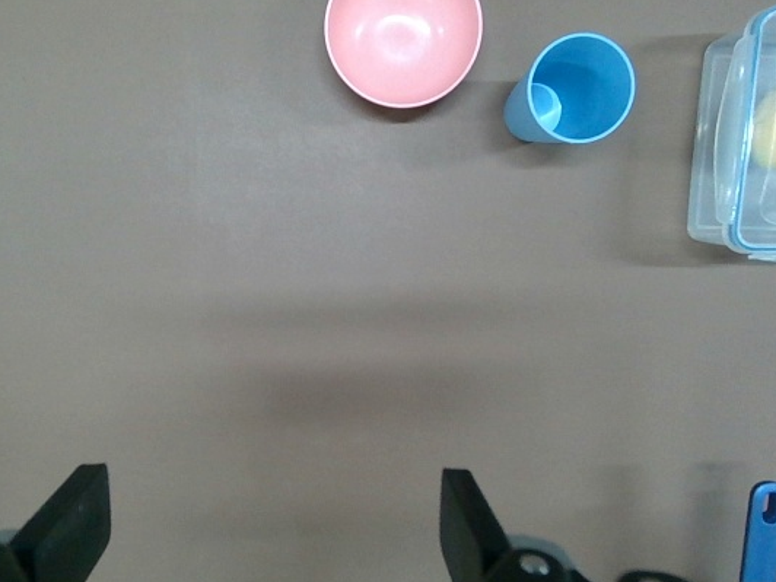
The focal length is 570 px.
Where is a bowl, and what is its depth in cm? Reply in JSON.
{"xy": [403, 25], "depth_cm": 52.2}
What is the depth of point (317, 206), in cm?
55.3
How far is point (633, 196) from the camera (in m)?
0.547
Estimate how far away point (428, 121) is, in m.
0.543
